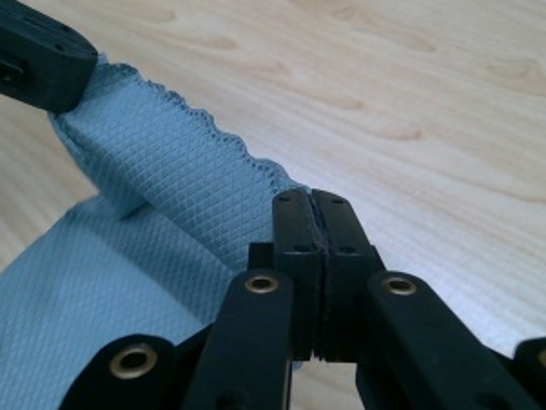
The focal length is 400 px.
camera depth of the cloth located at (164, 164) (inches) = 4.6
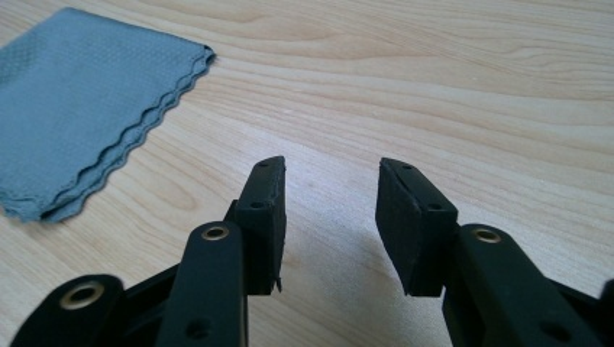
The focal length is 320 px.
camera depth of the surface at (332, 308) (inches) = 4.2
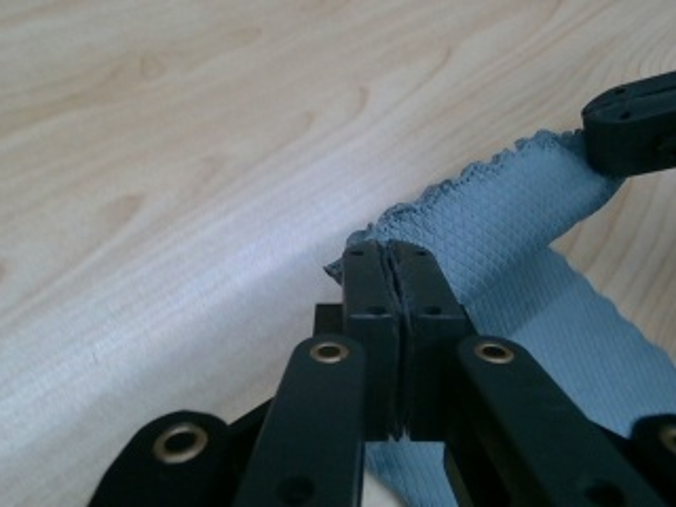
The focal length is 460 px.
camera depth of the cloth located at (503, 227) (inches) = 4.7
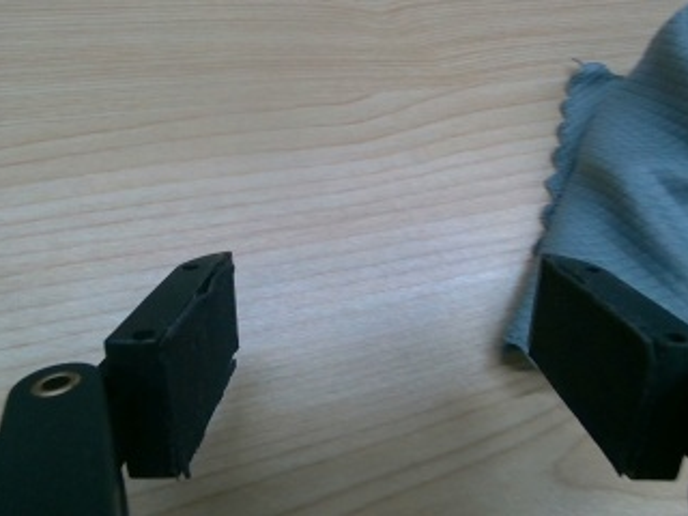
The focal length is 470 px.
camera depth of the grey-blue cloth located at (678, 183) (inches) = 5.1
